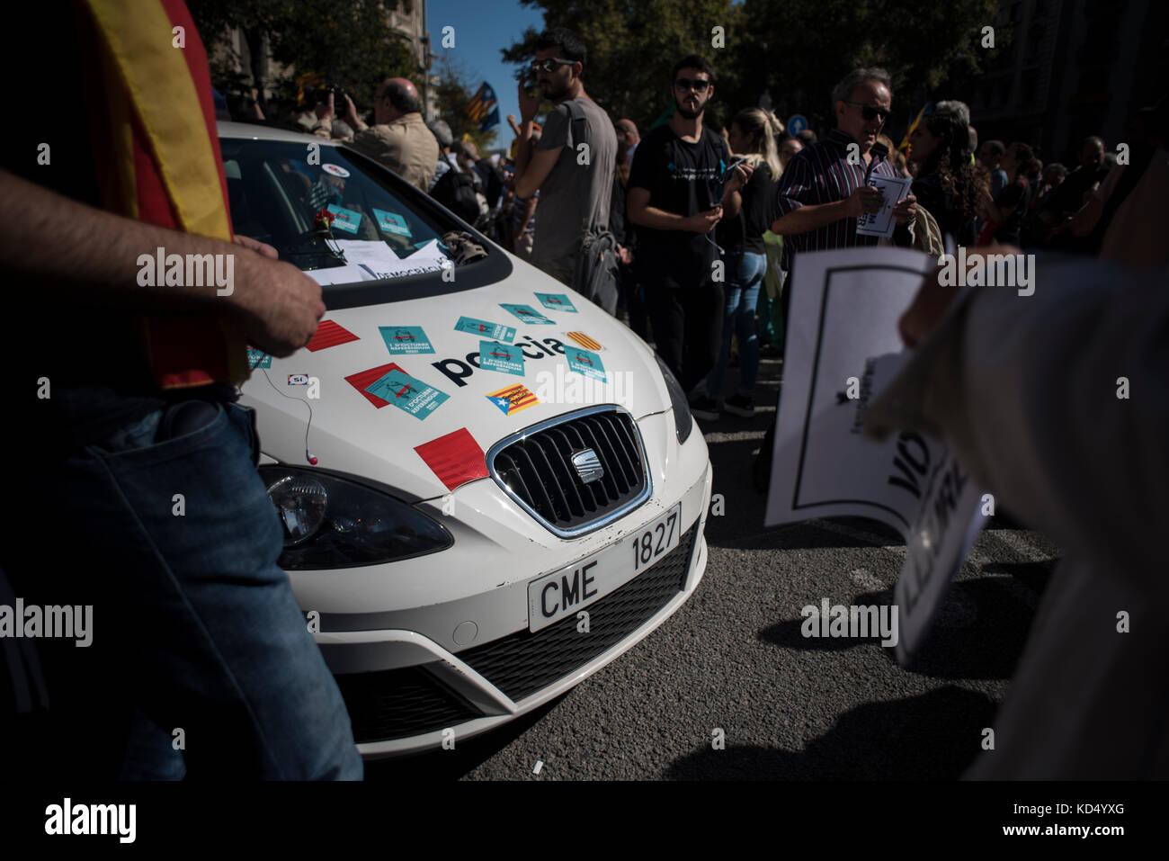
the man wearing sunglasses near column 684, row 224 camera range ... 4140 mm.
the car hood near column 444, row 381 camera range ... 2347 mm.
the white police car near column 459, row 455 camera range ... 2163 mm.
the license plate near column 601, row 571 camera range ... 2241 mm.
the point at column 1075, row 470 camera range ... 944 mm.
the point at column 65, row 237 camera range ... 1219 mm.
